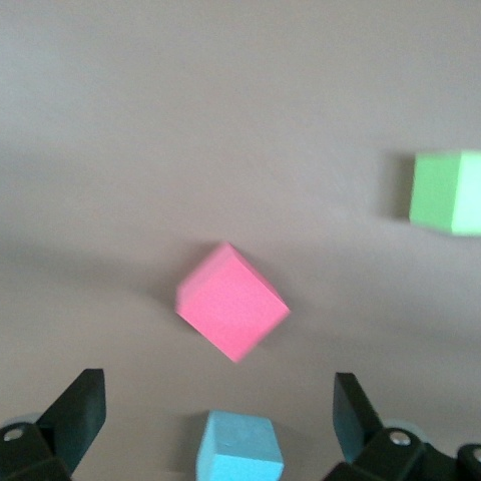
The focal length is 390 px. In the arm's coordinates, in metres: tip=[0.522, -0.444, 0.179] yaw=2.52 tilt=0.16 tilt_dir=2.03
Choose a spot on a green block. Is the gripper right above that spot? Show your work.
Green block: pixel (469, 192)
Spot straight below the gripper: (206, 302)
Offset right in the image ≈ 0.204 m
Offset up in the image ≈ 0.075 m
Image right, in the arm's axes = (cos(yaw), sin(yaw)) = (cos(2.52), sin(2.52)) = (-0.813, 0.582)
Image up, in the arm's axes = (-sin(yaw), cos(yaw)) = (-0.582, -0.813)
Move = offset right · image right + offset up · image up = 0.204 · (-0.813, 0.582) + 0.075 · (-0.582, -0.813) = (-0.210, 0.058) m
Goal = tip + move = (0.522, -0.444) + (-0.210, 0.058) = (0.312, -0.386) m
Distance to move = √((-0.210)² + 0.058²) = 0.218 m
Lined up (within 0.02 m)? 0.218 ≥ 0.02, so no
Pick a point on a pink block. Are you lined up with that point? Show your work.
Pink block: pixel (226, 300)
Spot straight below the gripper: (206, 302)
Offset right in the image ≈ 0.015 m
Offset up in the image ≈ 0.001 m
Image right, in the arm's axes = (cos(yaw), sin(yaw)) = (cos(2.52), sin(2.52)) = (-0.813, 0.582)
Image up, in the arm's axes = (-sin(yaw), cos(yaw)) = (-0.582, -0.813)
Move = offset right · image right + offset up · image up = 0.015 · (-0.813, 0.582) + 0.001 · (-0.582, -0.813) = (-0.013, 0.008) m
Goal = tip + move = (0.522, -0.444) + (-0.013, 0.008) = (0.509, -0.436) m
Distance to move = √((-0.013)² + 0.008²) = 0.015 m
Lined up (within 0.02 m)? 0.015 < 0.02, so yes
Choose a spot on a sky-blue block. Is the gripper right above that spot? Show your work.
Sky-blue block: pixel (239, 448)
Spot straight below the gripper: (206, 302)
Offset right in the image ≈ 0.023 m
Offset up in the image ≈ -0.136 m
Image right, in the arm's axes = (cos(yaw), sin(yaw)) = (cos(2.52), sin(2.52)) = (-0.813, 0.582)
Image up, in the arm's axes = (-sin(yaw), cos(yaw)) = (-0.582, -0.813)
Move = offset right · image right + offset up · image up = 0.023 · (-0.813, 0.582) + (-0.136) · (-0.582, -0.813) = (0.060, 0.124) m
Goal = tip + move = (0.522, -0.444) + (0.060, 0.124) = (0.582, -0.320) m
Distance to move = √(0.060² + 0.124²) = 0.138 m
Lined up (within 0.02 m)? 0.138 ≥ 0.02, so no
